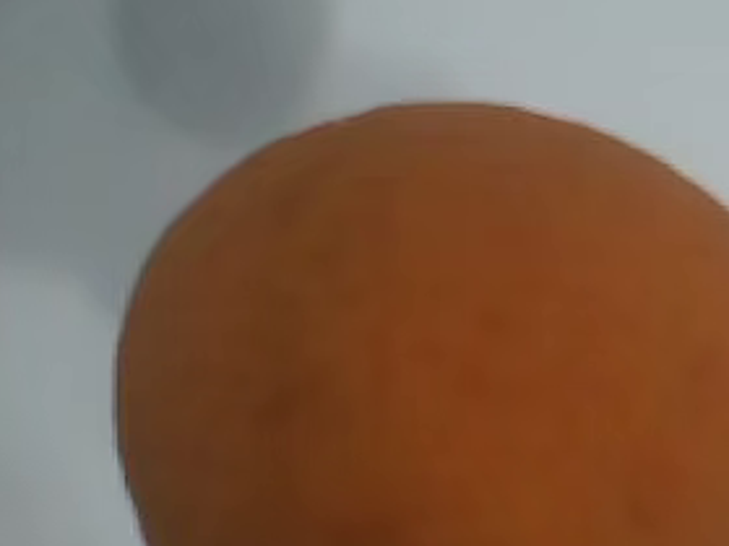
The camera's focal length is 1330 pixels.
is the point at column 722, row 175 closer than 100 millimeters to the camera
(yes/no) No
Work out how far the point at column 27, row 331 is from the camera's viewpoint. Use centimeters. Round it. It's roughly 33 centimeters from the lens.
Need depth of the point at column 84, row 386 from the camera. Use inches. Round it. Somewhere near 13 inches.
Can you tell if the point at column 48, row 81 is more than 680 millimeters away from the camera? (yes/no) No
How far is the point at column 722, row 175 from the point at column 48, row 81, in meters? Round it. Just about 0.16 meters.
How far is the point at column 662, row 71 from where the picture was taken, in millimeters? Its depth is about 310 millimeters.
